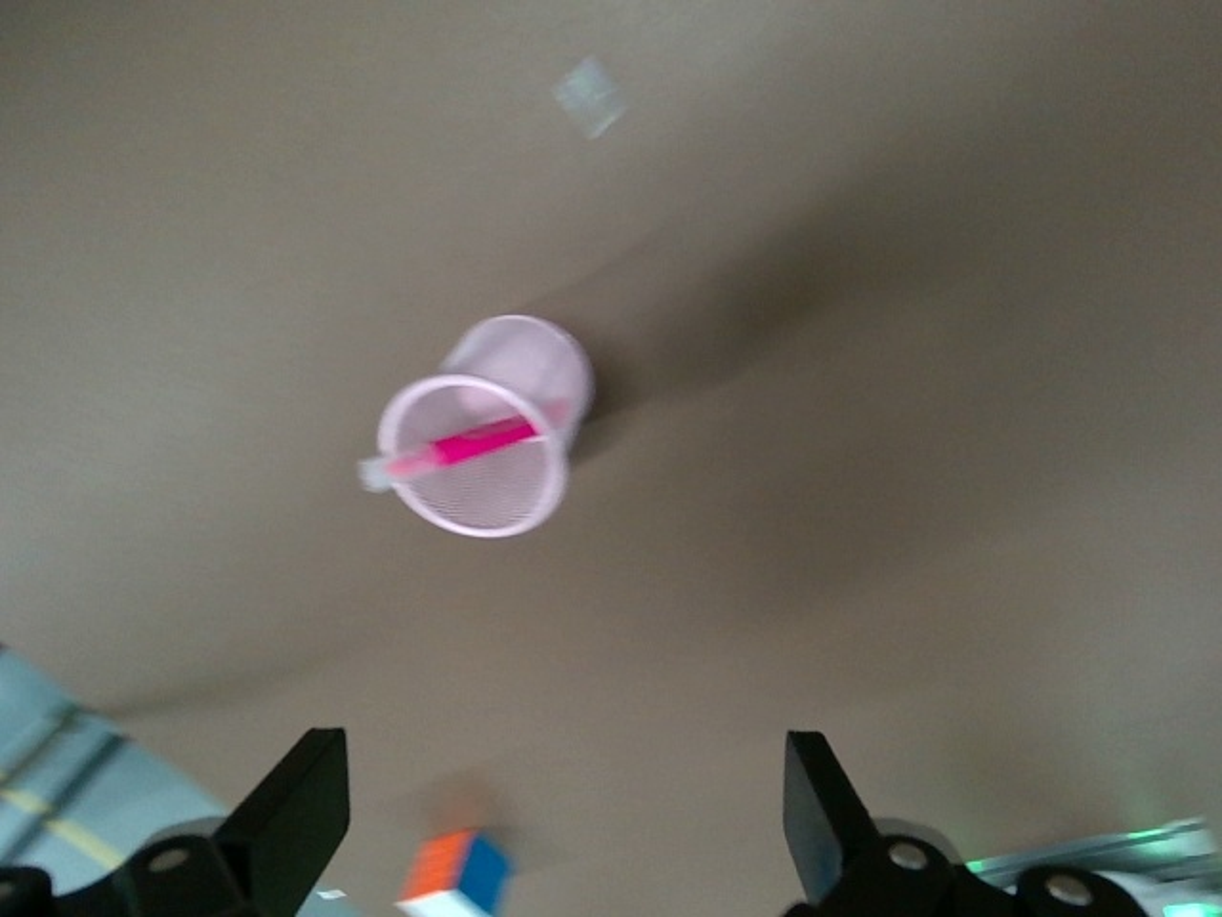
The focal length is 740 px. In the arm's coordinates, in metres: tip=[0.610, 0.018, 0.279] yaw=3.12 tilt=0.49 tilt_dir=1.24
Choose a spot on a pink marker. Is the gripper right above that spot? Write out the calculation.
Pink marker: pixel (455, 453)
Where the gripper would land: (677, 308)
Offset right in the picture ≈ -0.104 m
Offset up in the picture ≈ -0.051 m
Picture right, in the arm's axes = (cos(yaw), sin(yaw)) = (cos(3.12), sin(3.12)) = (-1.000, 0.022)
Picture up, in the arm's axes = (-sin(yaw), cos(yaw)) = (-0.022, -1.000)
Move = offset right · picture right + offset up · picture up = -0.104 · (-1.000, 0.022) + (-0.051) · (-0.022, -1.000) = (0.105, 0.049) m
New position = tip + move = (0.610, 0.018) + (0.105, 0.049) = (0.715, 0.067) m
Distance to move = √(0.105² + 0.049²) = 0.116 m
Lined up (within 0.02 m)? 0.116 ≥ 0.02, so no
